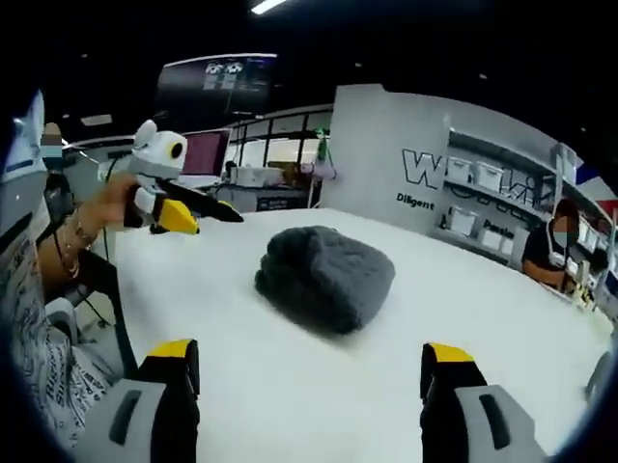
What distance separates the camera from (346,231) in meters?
0.78

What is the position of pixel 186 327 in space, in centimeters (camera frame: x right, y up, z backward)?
(-15.0, -9.6, -20.1)

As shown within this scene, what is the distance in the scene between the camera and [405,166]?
2384mm

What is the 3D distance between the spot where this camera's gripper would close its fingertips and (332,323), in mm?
112

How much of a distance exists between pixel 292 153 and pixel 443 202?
3050mm

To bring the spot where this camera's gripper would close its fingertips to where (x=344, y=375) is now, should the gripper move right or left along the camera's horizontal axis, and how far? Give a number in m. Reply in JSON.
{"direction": "right", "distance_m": 0.023}

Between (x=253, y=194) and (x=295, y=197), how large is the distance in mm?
700

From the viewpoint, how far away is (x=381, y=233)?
849 millimetres

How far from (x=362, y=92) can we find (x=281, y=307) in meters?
3.30

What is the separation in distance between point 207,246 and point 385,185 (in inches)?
104.35

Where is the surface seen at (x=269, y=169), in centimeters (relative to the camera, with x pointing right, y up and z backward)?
(-53.8, 104.8, -251.0)

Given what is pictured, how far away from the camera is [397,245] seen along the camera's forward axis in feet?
2.31

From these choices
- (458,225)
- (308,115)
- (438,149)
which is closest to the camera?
(458,225)

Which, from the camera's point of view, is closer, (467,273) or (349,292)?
(349,292)

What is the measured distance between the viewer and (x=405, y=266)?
0.51 metres

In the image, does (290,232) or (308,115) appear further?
(308,115)

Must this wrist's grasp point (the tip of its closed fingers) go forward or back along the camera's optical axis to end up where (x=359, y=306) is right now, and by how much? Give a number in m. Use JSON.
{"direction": "forward", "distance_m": 0.095}

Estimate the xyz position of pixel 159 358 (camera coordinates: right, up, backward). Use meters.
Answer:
(-0.073, -0.053, -0.068)

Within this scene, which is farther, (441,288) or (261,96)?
(261,96)

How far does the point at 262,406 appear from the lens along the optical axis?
133 millimetres

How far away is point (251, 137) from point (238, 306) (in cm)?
535.9

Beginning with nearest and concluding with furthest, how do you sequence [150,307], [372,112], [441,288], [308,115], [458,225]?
[150,307]
[441,288]
[458,225]
[372,112]
[308,115]

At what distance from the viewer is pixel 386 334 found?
249mm

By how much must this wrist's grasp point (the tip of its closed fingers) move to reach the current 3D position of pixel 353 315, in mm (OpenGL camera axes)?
(36, -19, -87)

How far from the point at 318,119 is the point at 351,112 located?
1.07m

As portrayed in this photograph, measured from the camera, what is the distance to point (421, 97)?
1.94m

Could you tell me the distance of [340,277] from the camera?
0.25 m
